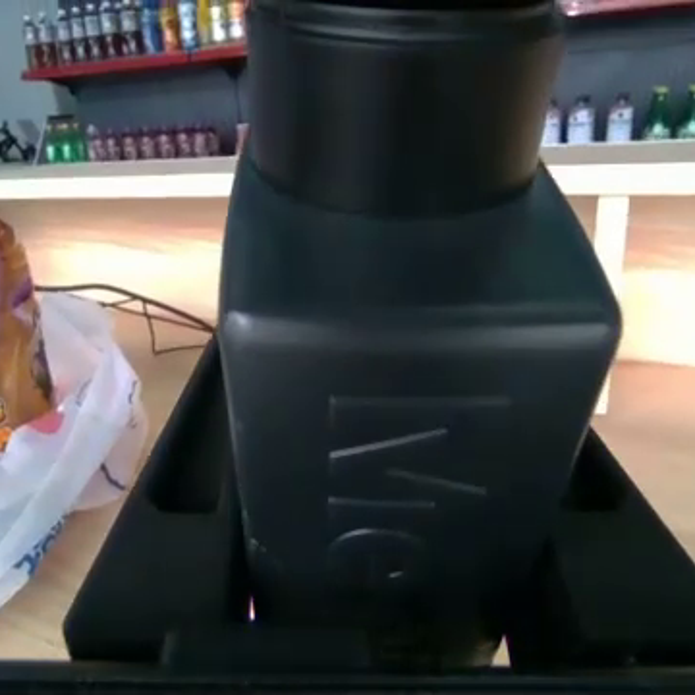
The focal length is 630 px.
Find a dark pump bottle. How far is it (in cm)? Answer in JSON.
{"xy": [421, 321], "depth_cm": 5.2}
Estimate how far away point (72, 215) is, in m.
0.727
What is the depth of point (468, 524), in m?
0.067
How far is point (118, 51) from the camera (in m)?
2.115
